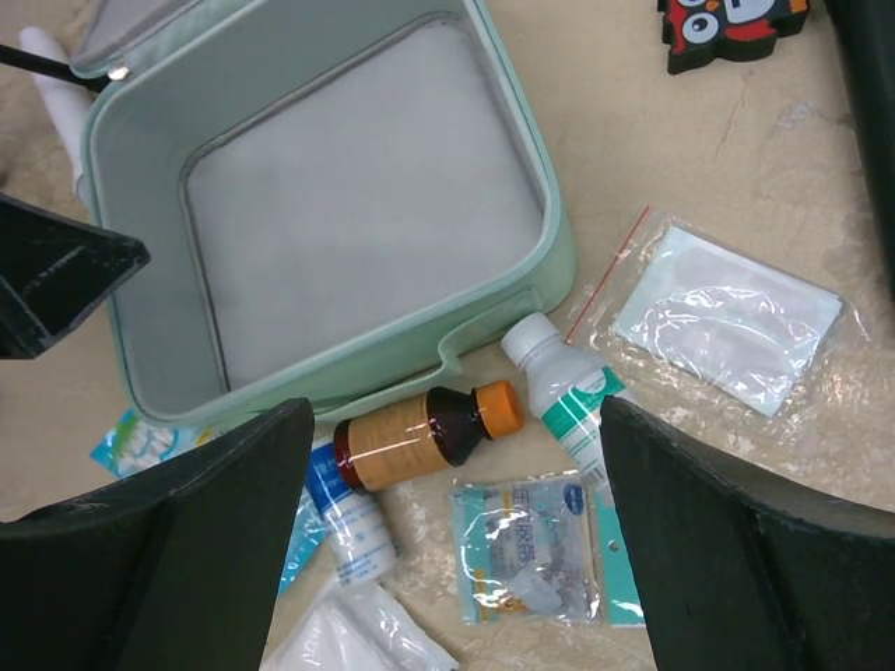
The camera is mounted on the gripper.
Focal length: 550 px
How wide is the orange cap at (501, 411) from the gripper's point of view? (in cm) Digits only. 2.2
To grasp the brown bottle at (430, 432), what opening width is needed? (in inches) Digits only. 1.5
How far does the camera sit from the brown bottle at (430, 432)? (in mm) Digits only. 280
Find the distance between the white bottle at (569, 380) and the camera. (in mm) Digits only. 263
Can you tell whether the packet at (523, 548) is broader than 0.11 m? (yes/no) no
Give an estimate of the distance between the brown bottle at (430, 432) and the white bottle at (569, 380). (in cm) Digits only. 7.5
